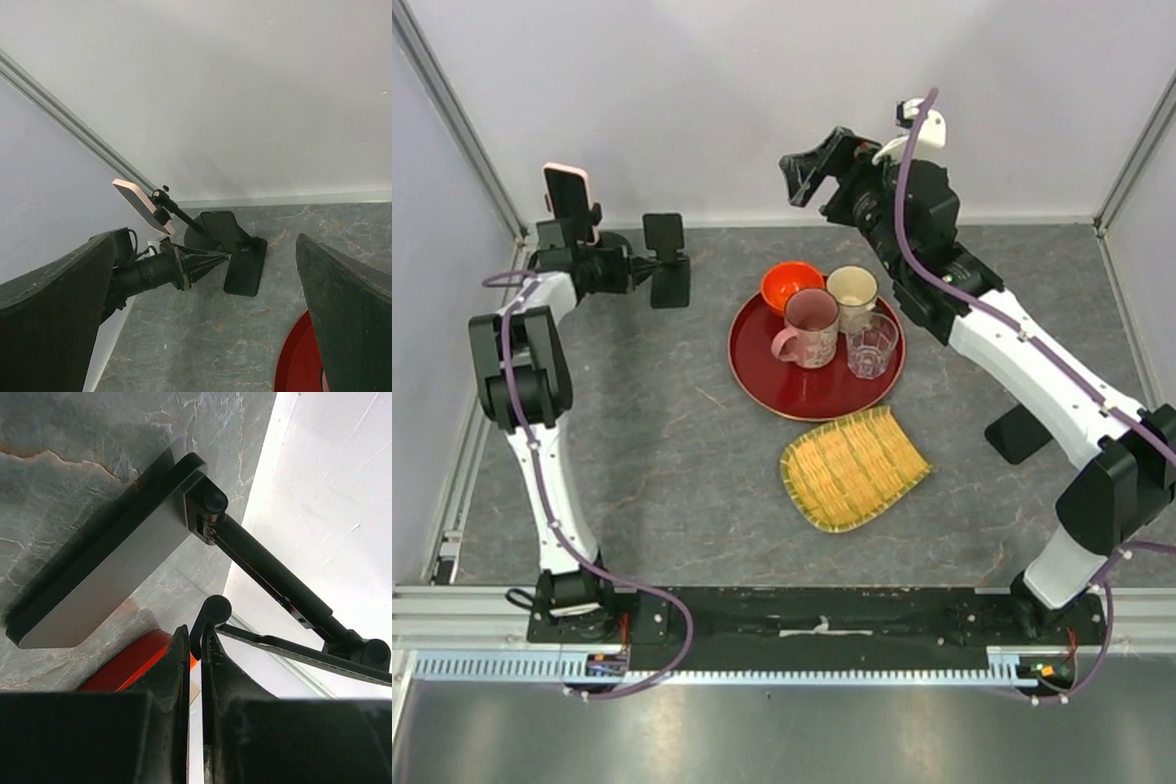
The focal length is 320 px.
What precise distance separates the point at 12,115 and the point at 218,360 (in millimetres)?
619

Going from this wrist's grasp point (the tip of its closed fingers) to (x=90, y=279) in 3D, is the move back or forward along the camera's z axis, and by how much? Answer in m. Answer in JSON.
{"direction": "back", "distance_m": 0.029}

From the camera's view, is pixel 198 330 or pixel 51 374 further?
pixel 198 330

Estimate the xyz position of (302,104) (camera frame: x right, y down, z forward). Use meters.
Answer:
(0.160, -0.138, 0.471)

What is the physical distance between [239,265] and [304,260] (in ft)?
1.649

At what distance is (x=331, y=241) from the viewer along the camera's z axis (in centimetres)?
54.5

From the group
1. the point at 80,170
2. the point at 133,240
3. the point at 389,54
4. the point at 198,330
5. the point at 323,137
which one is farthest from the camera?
the point at 133,240

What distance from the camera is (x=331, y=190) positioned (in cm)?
60.6

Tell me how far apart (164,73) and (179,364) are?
1.695ft

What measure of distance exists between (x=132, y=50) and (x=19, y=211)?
0.398 meters

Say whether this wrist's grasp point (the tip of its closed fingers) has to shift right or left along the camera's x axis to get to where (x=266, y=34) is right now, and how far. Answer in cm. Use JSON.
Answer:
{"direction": "right", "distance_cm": 8.6}

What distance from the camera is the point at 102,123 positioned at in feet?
2.363

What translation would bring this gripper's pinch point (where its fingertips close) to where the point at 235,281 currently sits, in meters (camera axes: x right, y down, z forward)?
(0.072, 0.143, 0.462)

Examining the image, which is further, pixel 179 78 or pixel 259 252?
pixel 259 252

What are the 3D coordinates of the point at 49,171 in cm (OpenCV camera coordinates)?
(-32.0, -5.3, 70.9)

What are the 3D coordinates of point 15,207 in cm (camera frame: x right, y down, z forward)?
(-36.5, 2.2, 65.6)

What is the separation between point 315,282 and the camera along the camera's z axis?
12.1 cm

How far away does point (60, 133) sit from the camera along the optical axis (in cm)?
73.1

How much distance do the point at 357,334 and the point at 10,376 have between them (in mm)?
88

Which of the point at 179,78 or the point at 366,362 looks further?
the point at 179,78

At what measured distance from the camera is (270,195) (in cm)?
70.3

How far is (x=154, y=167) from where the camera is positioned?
0.800 meters

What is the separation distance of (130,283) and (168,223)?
151 millimetres

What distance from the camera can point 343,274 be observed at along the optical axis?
9.5cm

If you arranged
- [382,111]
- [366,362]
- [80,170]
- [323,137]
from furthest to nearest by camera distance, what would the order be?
[80,170]
[323,137]
[382,111]
[366,362]

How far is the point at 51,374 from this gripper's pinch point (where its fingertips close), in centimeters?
7.9

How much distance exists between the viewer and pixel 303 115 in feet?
1.604
